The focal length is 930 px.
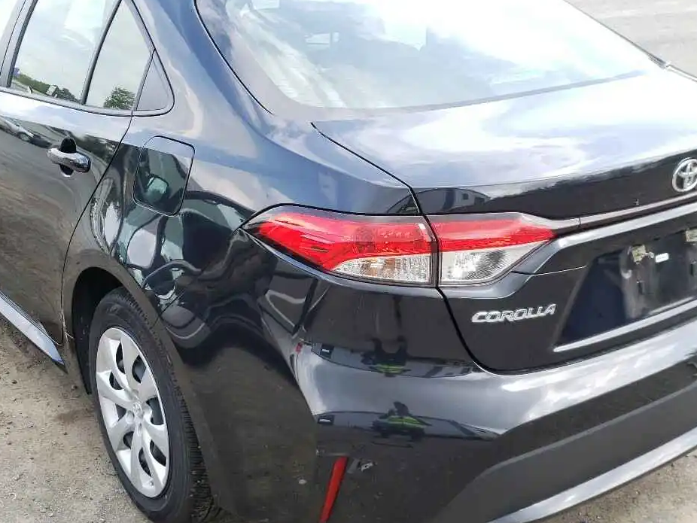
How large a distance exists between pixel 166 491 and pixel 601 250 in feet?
4.69

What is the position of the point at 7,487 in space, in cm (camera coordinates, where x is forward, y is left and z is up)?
(309, 112, -74)

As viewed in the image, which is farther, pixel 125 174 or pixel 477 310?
pixel 125 174

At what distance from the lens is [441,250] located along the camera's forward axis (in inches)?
80.5

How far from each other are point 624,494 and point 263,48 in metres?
1.81

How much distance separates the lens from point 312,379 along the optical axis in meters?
2.13

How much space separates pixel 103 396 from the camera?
9.80 ft

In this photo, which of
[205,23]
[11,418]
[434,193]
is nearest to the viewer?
[434,193]

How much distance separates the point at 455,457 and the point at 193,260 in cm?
81

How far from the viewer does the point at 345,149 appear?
2.19 metres

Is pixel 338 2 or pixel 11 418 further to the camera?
pixel 11 418

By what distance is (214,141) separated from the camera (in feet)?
7.82

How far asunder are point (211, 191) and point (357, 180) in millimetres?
443

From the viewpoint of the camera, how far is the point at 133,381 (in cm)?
279

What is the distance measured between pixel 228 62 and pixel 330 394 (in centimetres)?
97

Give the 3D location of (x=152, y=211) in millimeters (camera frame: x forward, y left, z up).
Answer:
(2517, 531, 135)

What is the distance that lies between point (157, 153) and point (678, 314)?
1.45m

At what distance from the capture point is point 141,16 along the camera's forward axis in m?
2.78

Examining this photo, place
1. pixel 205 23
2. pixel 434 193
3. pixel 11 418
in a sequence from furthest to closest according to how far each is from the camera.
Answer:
pixel 11 418 → pixel 205 23 → pixel 434 193

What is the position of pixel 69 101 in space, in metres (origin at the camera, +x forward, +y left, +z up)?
(3.01, 0.91, 0.52)

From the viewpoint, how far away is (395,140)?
2.24 m

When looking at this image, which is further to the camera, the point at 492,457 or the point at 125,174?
the point at 125,174

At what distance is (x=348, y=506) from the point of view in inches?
87.4
